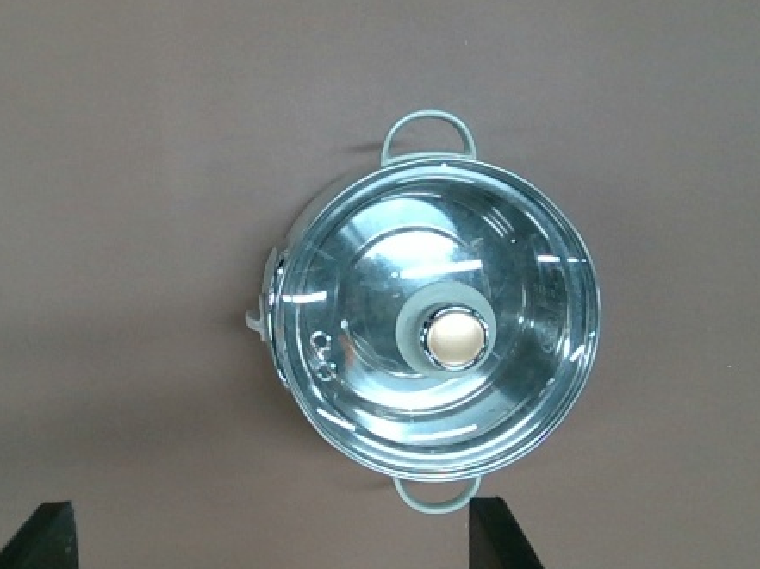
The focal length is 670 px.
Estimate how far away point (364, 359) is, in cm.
57.7
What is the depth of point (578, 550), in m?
0.646
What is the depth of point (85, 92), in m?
0.594
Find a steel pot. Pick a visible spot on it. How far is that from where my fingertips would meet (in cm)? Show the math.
Where the fingertips would meet: at (274, 511), depth ≈ 16.4 cm
Steel pot: at (426, 316), depth ≈ 44.8 cm
Ahead = object depth − fingertip depth = 44.8 − 16.4 = 28.4 cm
Right of the fingertips ≈ 8.3 cm
Down from the fingertips ≈ -2.8 cm
Total distance = √(ahead² + right² + down²) = √(28.4² + 8.3² + (-2.8)²) = 29.7 cm
